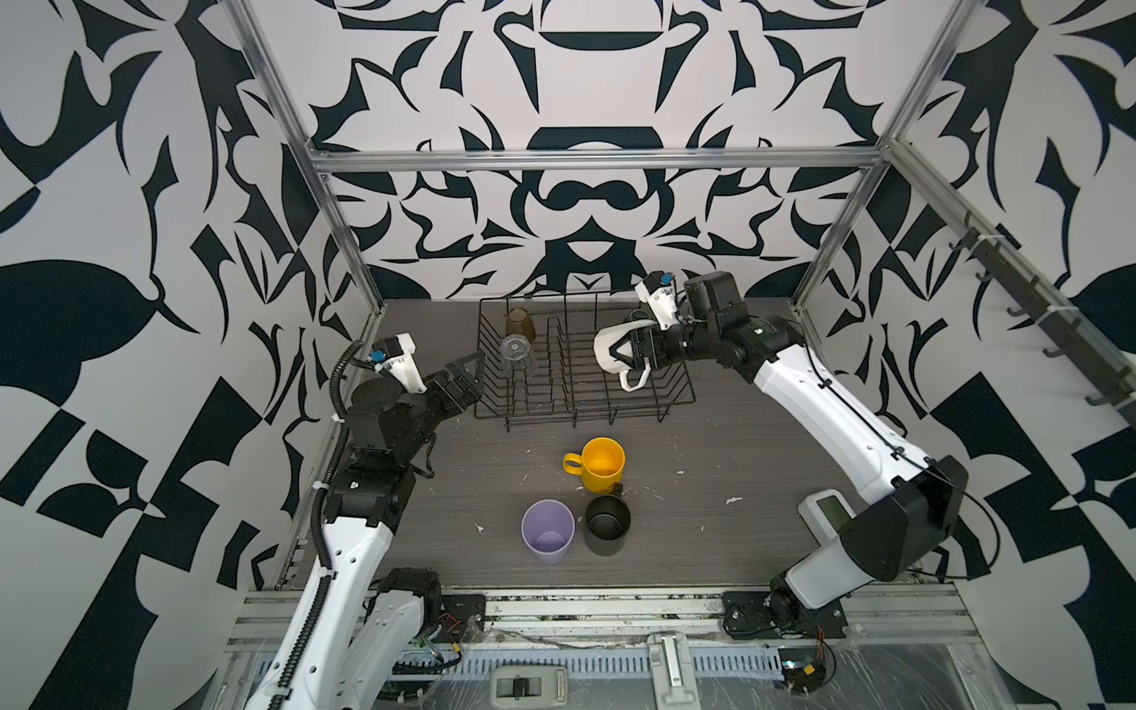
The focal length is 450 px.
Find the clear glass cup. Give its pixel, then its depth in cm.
(516, 349), 98.4 cm
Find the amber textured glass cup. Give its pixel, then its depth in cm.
(519, 322), 105.8 cm
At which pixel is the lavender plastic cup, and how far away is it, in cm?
(548, 525), 73.5 cm
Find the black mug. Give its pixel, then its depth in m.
(607, 519), 0.854 m
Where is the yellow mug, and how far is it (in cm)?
(600, 463), 91.8 cm
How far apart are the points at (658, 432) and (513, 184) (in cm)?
64.6
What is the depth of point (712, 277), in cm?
58.6
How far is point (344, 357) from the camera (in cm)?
48.2
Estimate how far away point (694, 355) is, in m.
0.66
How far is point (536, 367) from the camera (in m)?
1.05
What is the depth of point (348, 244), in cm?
110.3
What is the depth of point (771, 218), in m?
1.09
